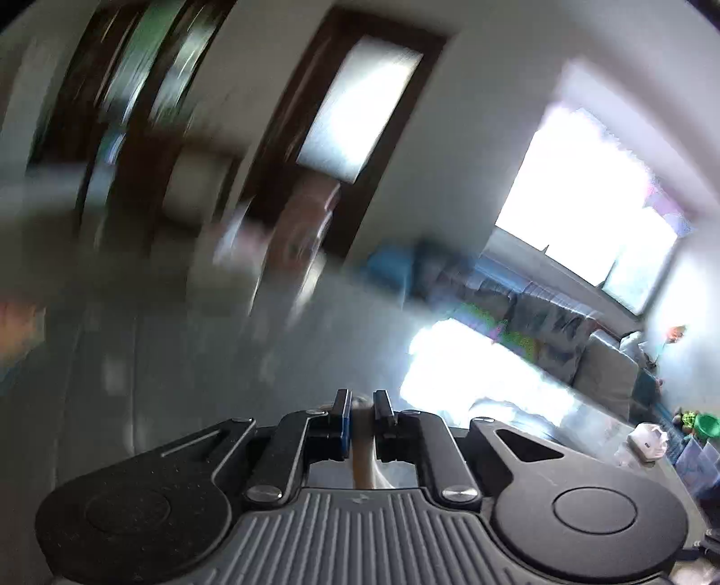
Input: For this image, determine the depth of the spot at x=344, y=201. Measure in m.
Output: Approximately 2.144 meters
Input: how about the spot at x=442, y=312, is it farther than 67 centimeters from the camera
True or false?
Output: True
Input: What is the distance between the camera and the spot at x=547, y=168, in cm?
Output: Approximately 235.3 centimeters
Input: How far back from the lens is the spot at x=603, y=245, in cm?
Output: Approximately 246.6 centimeters
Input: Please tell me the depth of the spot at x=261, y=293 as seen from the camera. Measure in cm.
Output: Approximately 41.8 centimeters
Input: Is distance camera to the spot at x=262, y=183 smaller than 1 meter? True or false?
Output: False
